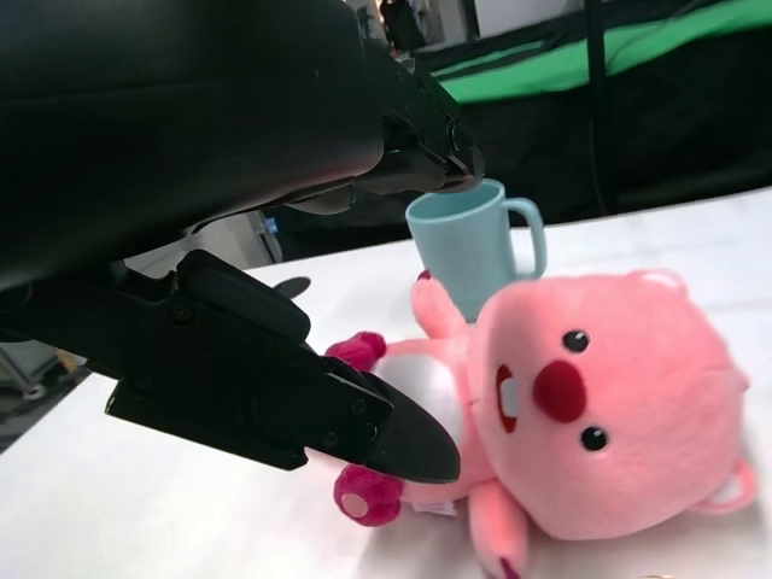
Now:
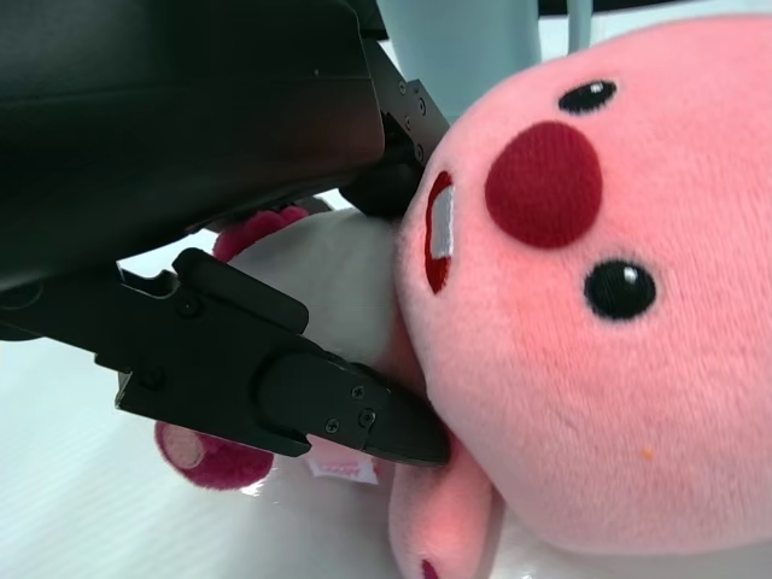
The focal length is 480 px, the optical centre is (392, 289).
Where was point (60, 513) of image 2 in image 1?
out of view
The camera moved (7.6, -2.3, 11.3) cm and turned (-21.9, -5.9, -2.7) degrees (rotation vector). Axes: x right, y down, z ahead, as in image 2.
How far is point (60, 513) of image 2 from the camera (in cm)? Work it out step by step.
In image 1: out of view, so can't triangulate
Depth by eye ~ 16.5 cm
